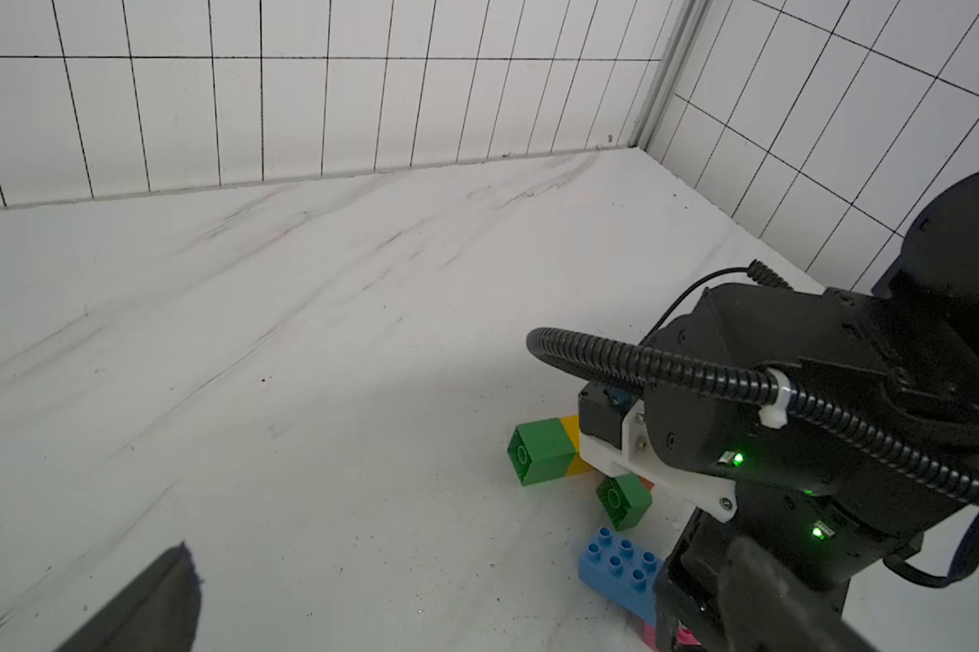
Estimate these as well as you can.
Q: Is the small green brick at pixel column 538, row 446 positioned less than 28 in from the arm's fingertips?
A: Yes
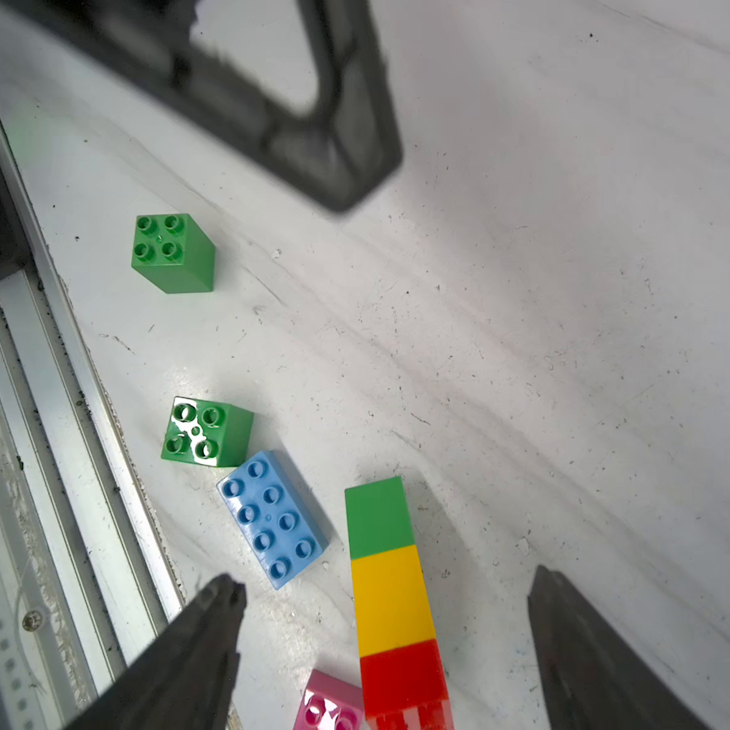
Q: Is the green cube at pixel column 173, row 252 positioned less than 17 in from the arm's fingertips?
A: Yes
